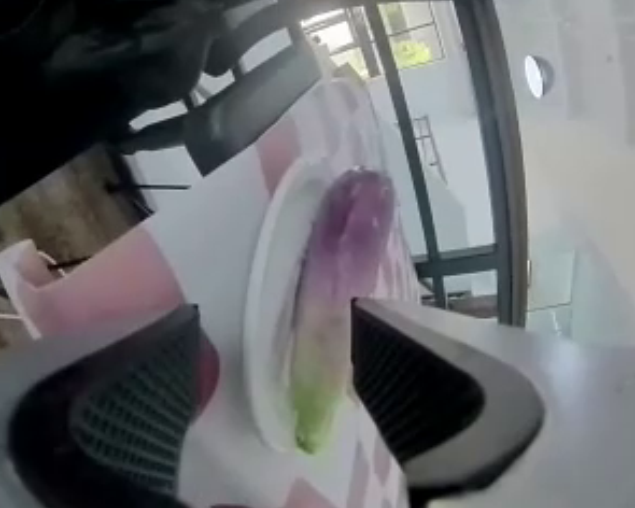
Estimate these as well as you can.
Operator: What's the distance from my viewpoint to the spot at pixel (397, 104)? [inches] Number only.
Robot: 27.5
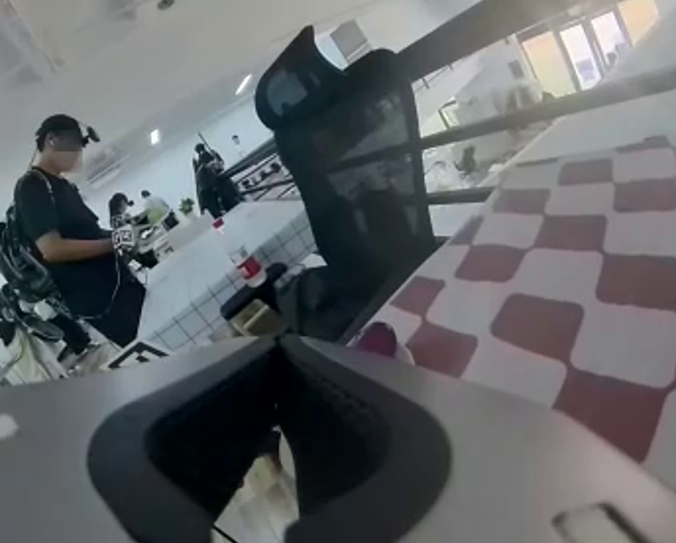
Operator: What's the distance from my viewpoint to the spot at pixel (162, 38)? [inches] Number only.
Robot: 106.1
